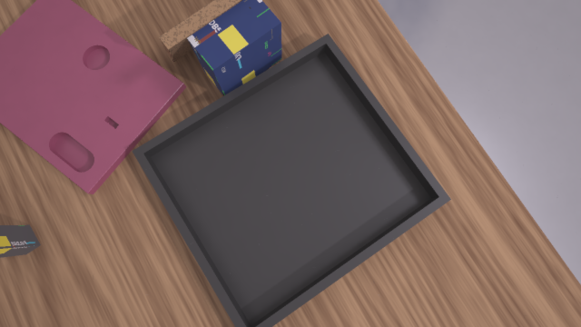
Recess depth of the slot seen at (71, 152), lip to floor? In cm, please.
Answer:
0.9
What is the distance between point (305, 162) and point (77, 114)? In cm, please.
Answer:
22.6
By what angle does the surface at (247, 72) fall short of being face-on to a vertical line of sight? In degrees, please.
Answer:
90
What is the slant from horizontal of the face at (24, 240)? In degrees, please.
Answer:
90
